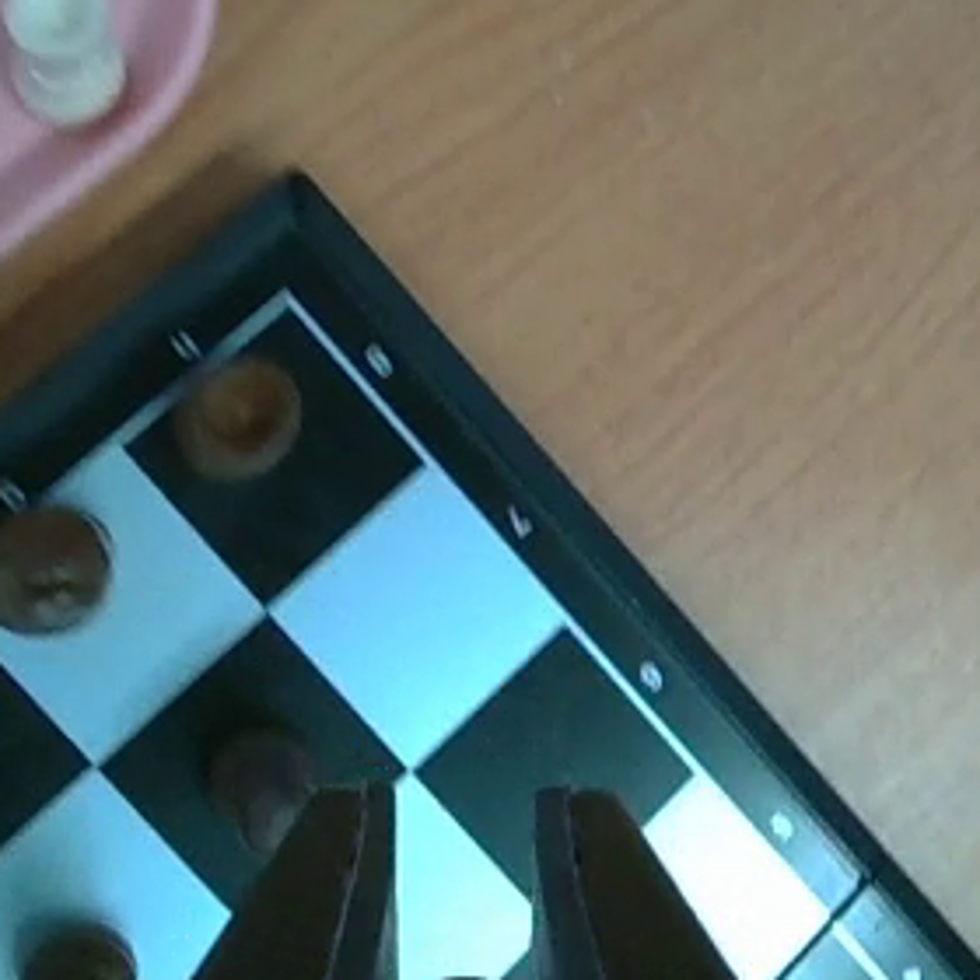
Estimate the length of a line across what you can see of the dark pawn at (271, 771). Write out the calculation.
Actual size ≈ 1.4 cm
Edges: (228, 816), (299, 744)
Apparent size = √((299 - 228)² + (816 - 744)²) = 101 px
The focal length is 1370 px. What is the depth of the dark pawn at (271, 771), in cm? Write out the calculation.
Distance = focal length × actual size / apparent size = 1370 × 1.4 / 101 = 19.0 cm
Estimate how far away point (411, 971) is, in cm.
19.7
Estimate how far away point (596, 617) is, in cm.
20.7
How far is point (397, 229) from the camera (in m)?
0.22
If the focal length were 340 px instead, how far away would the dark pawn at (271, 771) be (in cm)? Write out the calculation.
Distance = focal length × actual size / apparent size = 340 × 1.4 / 101 = 4.7 cm
